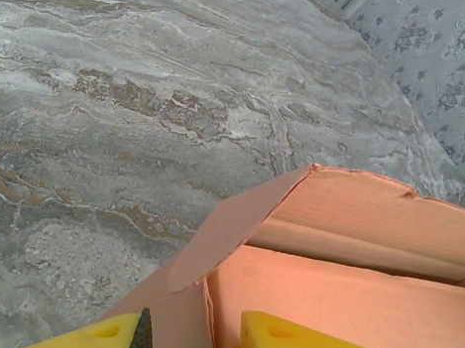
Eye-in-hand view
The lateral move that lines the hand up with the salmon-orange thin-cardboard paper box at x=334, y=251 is 4.9 cm right.
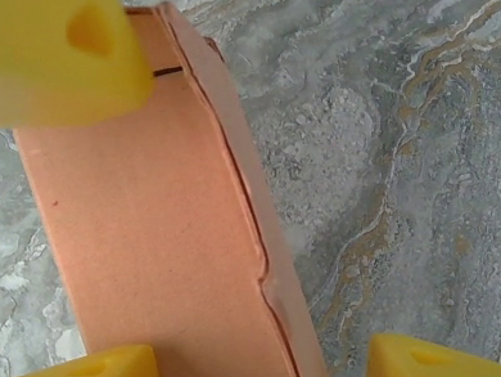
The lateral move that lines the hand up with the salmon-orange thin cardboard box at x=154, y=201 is 1.9 cm left.
